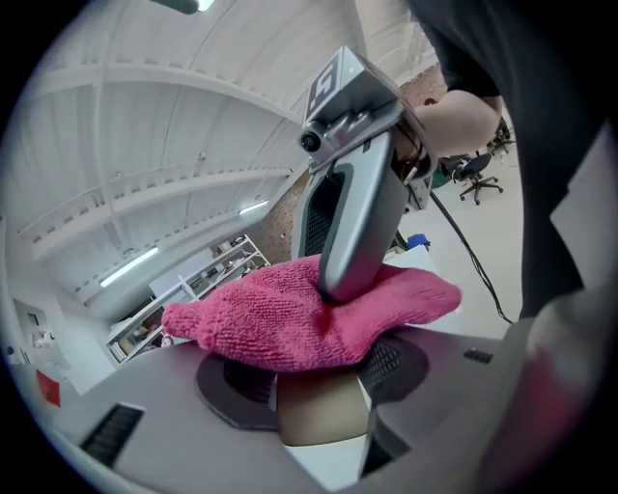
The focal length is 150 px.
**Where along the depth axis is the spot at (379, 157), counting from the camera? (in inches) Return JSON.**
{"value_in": 3.2}

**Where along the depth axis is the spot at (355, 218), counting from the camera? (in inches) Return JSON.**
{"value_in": 3.3}

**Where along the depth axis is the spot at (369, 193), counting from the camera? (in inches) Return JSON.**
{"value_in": 3.2}

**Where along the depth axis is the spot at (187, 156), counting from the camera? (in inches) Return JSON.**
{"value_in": 57.0}

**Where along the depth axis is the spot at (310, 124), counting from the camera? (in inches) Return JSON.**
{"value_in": 4.5}

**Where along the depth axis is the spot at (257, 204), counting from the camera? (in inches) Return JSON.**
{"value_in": 155.9}

